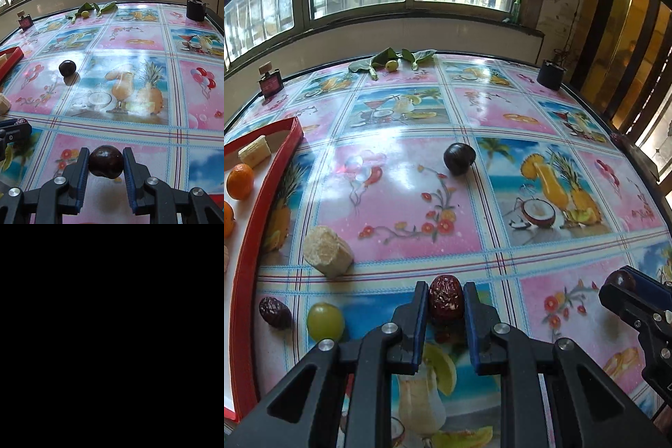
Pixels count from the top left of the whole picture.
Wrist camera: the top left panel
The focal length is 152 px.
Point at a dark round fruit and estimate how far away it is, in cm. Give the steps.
Location: (106, 164)
Edges: (103, 177), (109, 145)
Apparent span = √((109 - 103)² + (177 - 145)²) = 33 px
True span ≈ 2.4 cm
Depth = focal length · true span / apparent span = 152 · 2.4 / 33 = 11.1 cm
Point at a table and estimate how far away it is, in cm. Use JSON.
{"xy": [218, 100], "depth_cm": 15.4}
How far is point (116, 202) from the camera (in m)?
0.115
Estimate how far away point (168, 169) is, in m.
0.123
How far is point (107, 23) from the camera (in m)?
0.341
